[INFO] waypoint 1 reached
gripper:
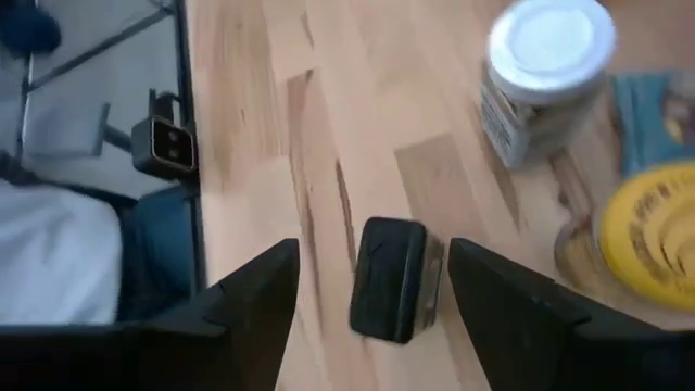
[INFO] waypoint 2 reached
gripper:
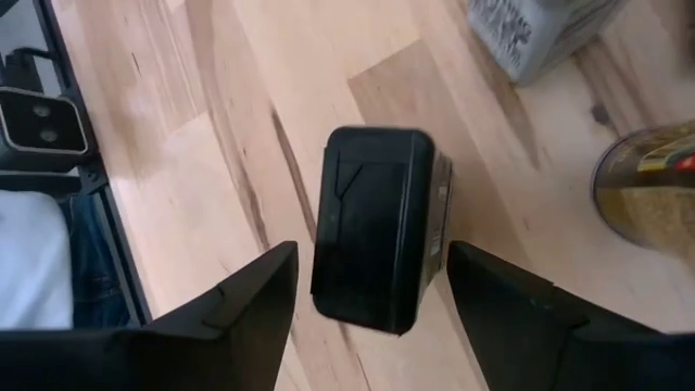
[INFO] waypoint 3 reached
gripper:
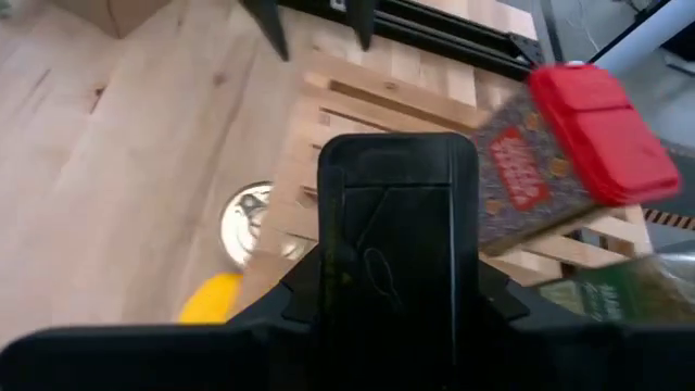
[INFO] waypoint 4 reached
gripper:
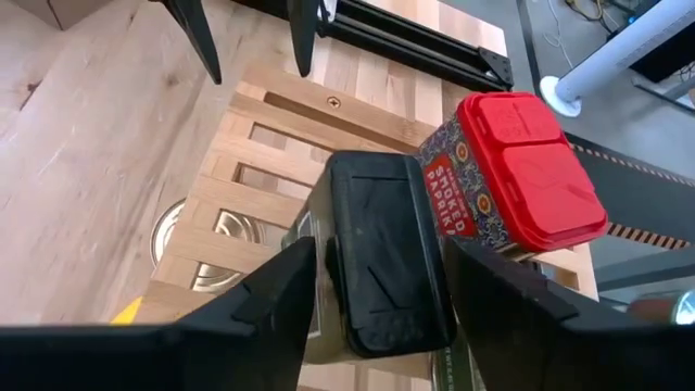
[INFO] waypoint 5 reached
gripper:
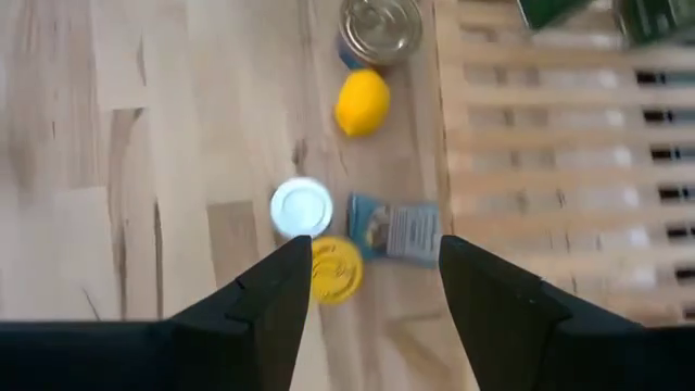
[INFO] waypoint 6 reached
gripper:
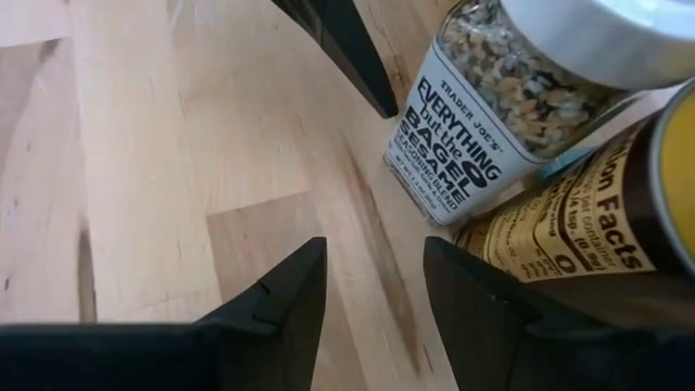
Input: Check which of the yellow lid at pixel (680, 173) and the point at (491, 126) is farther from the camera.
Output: point at (491, 126)
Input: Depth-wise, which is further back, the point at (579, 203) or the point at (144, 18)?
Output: point at (144, 18)
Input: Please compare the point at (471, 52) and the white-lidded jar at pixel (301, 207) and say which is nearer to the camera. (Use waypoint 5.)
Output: white-lidded jar at pixel (301, 207)
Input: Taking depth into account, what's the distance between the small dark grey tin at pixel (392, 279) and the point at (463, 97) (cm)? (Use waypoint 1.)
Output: 15.8
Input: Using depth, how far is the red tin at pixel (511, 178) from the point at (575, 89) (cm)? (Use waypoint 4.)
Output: 239.6
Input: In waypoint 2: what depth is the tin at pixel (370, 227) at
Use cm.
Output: 9.2
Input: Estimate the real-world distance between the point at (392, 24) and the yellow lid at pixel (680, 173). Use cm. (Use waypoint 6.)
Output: 15.1
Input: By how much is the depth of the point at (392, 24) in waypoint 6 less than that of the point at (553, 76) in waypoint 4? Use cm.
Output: 206.5
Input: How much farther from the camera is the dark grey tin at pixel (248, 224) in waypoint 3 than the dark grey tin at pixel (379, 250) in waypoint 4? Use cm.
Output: 19.2
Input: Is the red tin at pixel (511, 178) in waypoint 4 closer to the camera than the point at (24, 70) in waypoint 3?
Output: Yes.
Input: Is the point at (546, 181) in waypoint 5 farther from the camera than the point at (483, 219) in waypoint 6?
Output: Yes.
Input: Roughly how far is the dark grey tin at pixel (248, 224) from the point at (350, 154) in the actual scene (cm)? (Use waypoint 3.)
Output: 23.0
